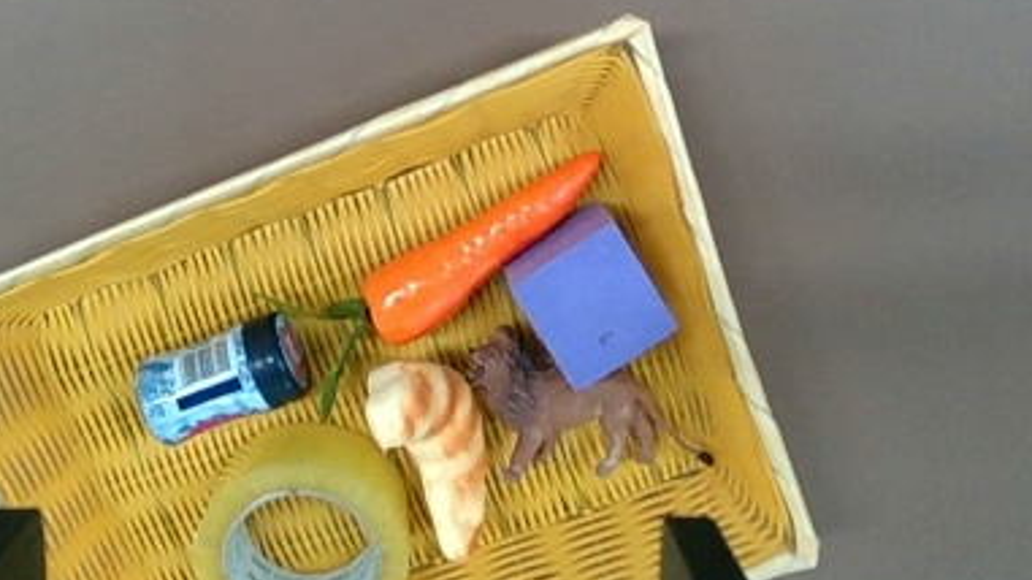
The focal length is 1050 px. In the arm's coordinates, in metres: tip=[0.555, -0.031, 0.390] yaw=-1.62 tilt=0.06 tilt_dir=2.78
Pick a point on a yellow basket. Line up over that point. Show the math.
Yellow basket: at (25, 359)
Spot straight below the gripper: (416, 153)
Gap right in the picture ≈ -0.212 m
Gap up in the picture ≈ -0.114 m
Picture right, in the arm's axes = (cos(yaw), sin(yaw)) = (cos(-1.62), sin(-1.62)) = (-0.049, -0.999)
Picture up, in the arm's axes = (-sin(yaw), cos(yaw)) = (0.999, -0.049)
Move = gap right × picture right + gap up × picture up = -0.212 × (-0.049, -0.999) + (-0.114) × (0.999, -0.049) = (-0.103, 0.217) m
Target = tip + move = (0.555, -0.031) + (-0.103, 0.217) = (0.452, 0.186) m
Length of the move = √((-0.103)² + 0.217²) = 0.240 m
Lined up before the move (within 0.02 m)? 0.240 ≥ 0.02, so no
